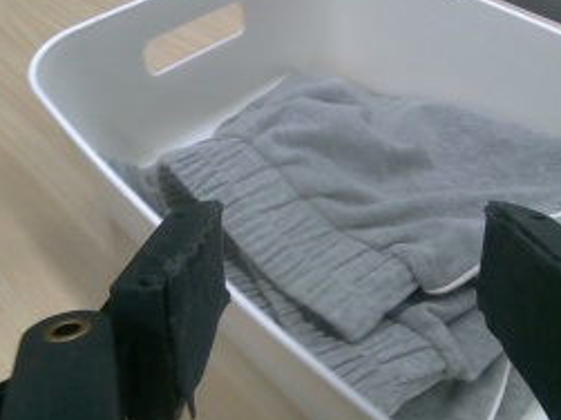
(1) Looking at this photo, what's the depth of the spot at pixel (153, 327)?
Solution: Around 7.0 cm
(2) how far past the spot at pixel (338, 244) is the spot at pixel (137, 74), depth-wise
Solution: Around 3.9 cm
(3) Assess if the spot at pixel (535, 284) is at a larger distance from the camera than the spot at pixel (208, 177). (yes/no)
Solution: No
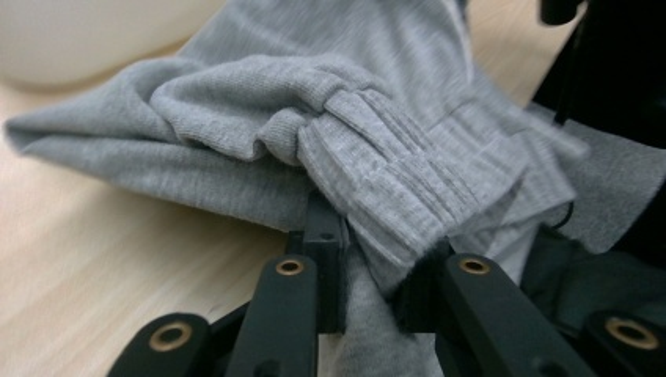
(4) Looking at this photo, what's the depth of the spot at pixel (68, 223)?
Solution: Around 14.9 cm
(5) how far past the spot at pixel (231, 95) is the spot at pixel (162, 44), depth-wise
Solution: Around 10.2 cm
(6) Assess if the spot at pixel (115, 195) is at a larger distance from the camera than the spot at pixel (156, 286). (yes/no)
Solution: Yes
